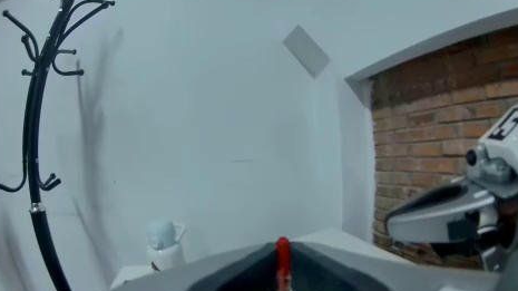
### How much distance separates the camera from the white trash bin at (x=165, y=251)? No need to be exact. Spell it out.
thirty centimetres

